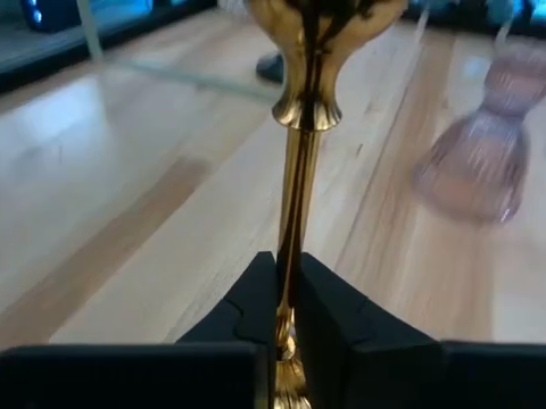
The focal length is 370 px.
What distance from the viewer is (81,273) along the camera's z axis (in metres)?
0.181

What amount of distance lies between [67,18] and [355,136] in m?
3.549

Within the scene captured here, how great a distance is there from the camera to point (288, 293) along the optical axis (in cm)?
9.5

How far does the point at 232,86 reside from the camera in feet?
1.186

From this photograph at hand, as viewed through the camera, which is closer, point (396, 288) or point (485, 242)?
point (396, 288)

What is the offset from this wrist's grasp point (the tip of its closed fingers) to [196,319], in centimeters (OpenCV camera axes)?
(-3.9, 3.3, 5.8)

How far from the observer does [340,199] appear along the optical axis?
24.2cm

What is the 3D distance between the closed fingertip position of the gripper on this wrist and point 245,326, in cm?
4.7

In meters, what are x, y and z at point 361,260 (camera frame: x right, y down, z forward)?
(0.048, 0.031, 0.204)

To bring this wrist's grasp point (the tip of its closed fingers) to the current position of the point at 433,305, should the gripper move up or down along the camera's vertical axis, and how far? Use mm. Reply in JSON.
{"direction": "down", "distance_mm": 30}

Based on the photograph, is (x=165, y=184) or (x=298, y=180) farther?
(x=165, y=184)

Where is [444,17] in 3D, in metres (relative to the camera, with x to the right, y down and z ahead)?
(0.250, -0.275, 0.554)

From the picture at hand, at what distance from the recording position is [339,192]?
0.247m

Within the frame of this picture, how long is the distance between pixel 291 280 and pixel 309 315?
0.59 inches

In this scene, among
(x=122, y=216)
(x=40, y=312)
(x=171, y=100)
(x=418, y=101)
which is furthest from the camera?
(x=418, y=101)

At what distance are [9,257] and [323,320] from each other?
0.187m

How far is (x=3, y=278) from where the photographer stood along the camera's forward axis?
0.572 feet

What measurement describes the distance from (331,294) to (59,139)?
0.271 metres

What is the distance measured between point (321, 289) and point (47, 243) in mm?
175

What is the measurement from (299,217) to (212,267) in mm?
113

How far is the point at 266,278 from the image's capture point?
8.6 centimetres

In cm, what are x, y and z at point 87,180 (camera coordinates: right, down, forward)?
(-12.4, -1.6, 23.8)

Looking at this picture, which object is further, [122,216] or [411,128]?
[411,128]

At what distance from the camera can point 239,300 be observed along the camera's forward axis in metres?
0.074

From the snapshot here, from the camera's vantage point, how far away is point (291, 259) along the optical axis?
94mm

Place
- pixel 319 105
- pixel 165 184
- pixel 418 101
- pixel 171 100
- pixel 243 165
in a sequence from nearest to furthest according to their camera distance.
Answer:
pixel 319 105, pixel 165 184, pixel 243 165, pixel 171 100, pixel 418 101

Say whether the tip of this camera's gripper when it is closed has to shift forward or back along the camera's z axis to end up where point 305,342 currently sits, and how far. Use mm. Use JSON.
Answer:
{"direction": "back", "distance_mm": 25}
